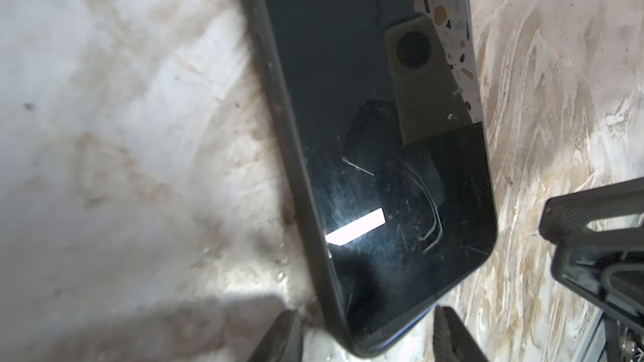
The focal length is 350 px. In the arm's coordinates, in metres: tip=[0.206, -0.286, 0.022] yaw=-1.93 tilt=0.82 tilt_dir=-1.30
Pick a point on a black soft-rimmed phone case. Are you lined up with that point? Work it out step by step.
Black soft-rimmed phone case: pixel (257, 19)
Going straight down, the gripper lands at: (345, 323)
Offset right in the picture ~ -0.023 m
Offset up in the picture ~ 0.077 m
Picture right, in the arm's axes = (cos(yaw), sin(yaw)) = (cos(-1.93), sin(-1.93)) = (-0.352, -0.936)
Picture up, in the arm's axes = (-sin(yaw), cos(yaw)) = (0.936, -0.352)
Move = offset right * picture right + offset up * picture up = -0.023 * (-0.352, -0.936) + 0.077 * (0.936, -0.352) = (0.080, -0.006) m
Target = tip + move = (0.206, -0.286) + (0.080, -0.006) = (0.286, -0.292) m
Length of the move = sqrt(0.080**2 + (-0.006)**2) = 0.080 m
Lined up (within 0.02 m)? 0.080 >= 0.02, so no
